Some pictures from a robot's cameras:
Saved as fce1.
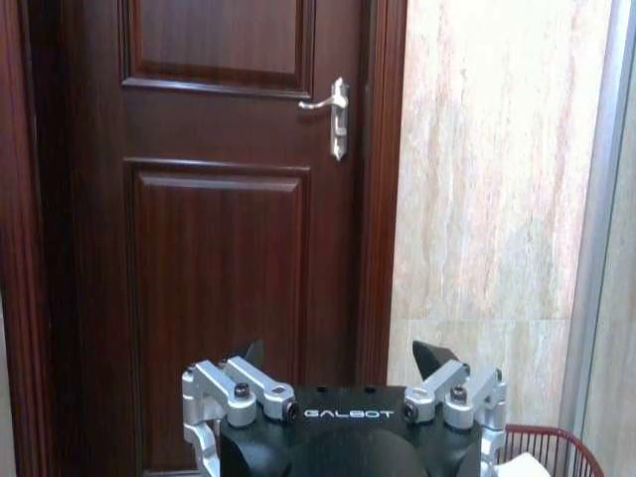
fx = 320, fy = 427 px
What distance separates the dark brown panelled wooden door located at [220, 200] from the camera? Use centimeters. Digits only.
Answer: 78.5
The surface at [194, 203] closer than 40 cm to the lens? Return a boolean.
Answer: False
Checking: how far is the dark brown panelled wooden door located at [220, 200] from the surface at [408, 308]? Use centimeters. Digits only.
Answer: 49.3
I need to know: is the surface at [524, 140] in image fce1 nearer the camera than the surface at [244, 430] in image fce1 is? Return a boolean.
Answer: False
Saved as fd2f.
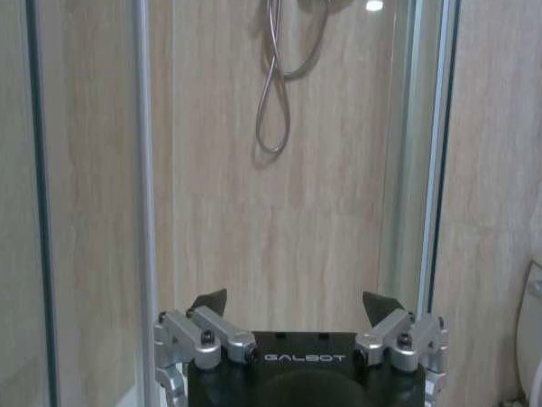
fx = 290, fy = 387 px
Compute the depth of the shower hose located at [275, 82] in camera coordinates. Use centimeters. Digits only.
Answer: 104.3
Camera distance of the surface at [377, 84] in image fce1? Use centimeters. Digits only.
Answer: 68.5
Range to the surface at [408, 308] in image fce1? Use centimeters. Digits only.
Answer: 76.4
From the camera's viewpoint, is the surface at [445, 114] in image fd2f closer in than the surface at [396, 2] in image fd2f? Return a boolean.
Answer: True
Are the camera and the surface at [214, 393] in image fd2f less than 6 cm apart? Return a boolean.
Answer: False
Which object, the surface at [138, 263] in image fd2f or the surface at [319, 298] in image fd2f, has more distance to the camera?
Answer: surface at [319, 298] in image fd2f
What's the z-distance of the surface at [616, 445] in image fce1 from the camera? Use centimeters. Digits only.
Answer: 84.7
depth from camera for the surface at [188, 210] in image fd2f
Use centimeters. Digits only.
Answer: 114.3
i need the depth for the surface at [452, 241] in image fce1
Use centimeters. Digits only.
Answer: 75.8
